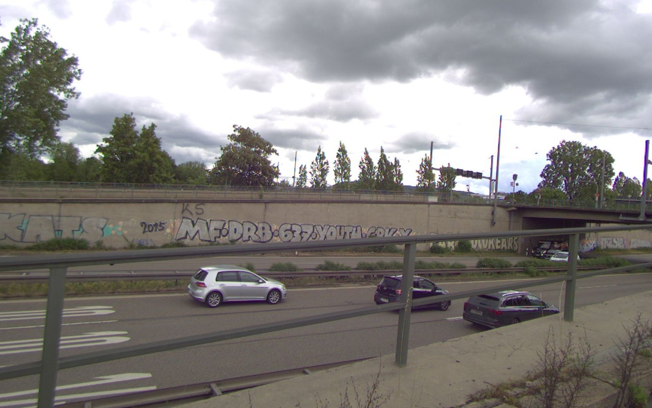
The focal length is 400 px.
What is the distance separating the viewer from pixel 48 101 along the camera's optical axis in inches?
1414

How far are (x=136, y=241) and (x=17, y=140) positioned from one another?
63.6 feet

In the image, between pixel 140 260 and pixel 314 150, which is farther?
pixel 314 150

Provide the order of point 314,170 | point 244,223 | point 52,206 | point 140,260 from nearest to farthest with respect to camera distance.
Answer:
point 140,260
point 52,206
point 244,223
point 314,170

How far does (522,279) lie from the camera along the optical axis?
29750 mm

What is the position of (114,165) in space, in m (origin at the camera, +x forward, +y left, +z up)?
(37.88, 20.43, 3.52)

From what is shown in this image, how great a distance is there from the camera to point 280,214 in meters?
37.8

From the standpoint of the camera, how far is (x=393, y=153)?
62.7 meters

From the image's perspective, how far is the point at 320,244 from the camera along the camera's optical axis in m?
40.1

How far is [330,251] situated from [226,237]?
32.5 ft

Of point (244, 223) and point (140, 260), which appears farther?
point (244, 223)

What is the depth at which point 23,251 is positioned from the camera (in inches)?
973

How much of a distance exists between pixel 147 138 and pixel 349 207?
2157 cm

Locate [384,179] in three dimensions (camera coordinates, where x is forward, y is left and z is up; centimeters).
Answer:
(6729, -963, 389)

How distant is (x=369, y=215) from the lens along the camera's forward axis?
44146 mm

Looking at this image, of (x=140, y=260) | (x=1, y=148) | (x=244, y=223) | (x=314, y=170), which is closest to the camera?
(x=140, y=260)

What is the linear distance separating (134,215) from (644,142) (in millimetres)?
54390

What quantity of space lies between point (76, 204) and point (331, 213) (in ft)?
74.4

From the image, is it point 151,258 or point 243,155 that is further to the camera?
point 243,155

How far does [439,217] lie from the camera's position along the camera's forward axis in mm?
50945

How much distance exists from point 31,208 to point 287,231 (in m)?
20.3

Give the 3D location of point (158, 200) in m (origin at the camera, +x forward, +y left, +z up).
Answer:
(31.52, 13.38, 0.27)

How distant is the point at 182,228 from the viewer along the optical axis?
32.6 metres
